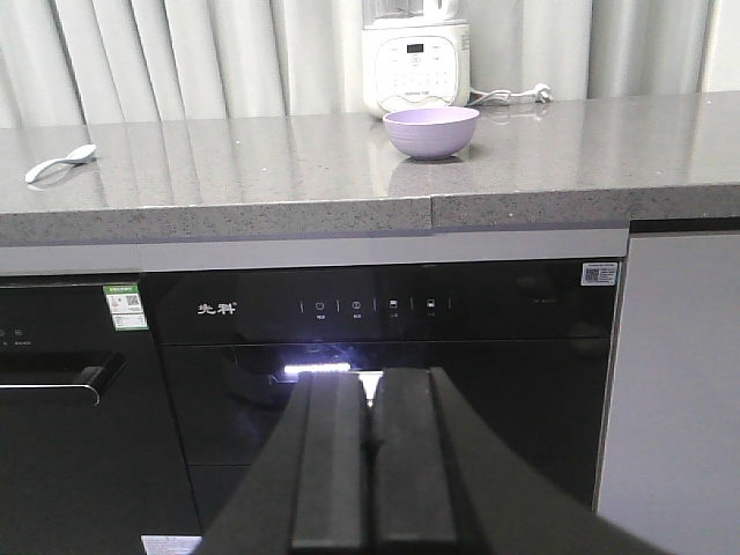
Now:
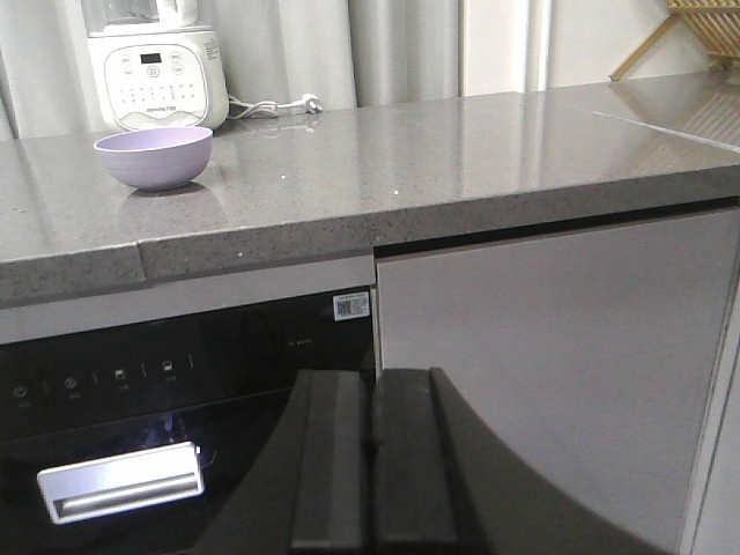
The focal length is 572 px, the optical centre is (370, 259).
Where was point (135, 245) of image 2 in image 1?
[429, 198]
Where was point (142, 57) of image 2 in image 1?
[408, 47]
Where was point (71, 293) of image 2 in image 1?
[373, 231]
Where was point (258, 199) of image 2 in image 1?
[521, 171]
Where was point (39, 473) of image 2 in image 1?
hidden
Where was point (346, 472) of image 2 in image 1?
on the gripper
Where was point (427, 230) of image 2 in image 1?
[687, 210]
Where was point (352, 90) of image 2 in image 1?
[584, 83]
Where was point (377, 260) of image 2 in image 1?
[631, 234]
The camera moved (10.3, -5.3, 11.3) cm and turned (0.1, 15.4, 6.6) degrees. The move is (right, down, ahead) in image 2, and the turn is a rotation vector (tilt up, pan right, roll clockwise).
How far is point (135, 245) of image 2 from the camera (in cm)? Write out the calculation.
Same point in image 1: (429, 198)
Lens distortion: small
With the camera's turn undone = (429, 198) rotated by (-0.1, -15.4, -6.6) degrees = (267, 201)
Disparity in x = 267 − 135 = 132 px
Pixels from centre = 267 − 370 = -103 px
Depth = (focal length × move right − pixels from centre × move ahead) / disparity = (572 × 10.3 − (-103) × 11.3) / 132 = (5891.6 − (-1163.9)) / 132 = 7055.5 / 132 = 53.5 cm
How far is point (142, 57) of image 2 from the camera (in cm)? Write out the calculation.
Same point in image 1: (408, 47)
Lens distortion: small
With the camera's turn undone = (408, 47) rotated by (-0.1, -15.4, -6.6) degrees = (227, 49)
Disparity in x = 227 − 142 = 85 px
Pixels from centre = 227 − 370 = -143 px
Depth = (focal length × move right − pixels from centre × move ahead) / disparity = (572 × 10.3 − (-143) × 11.3) / 85 = (5891.6 − (-1615.9)) / 85 = 7507.5 / 85 = 88.3 cm
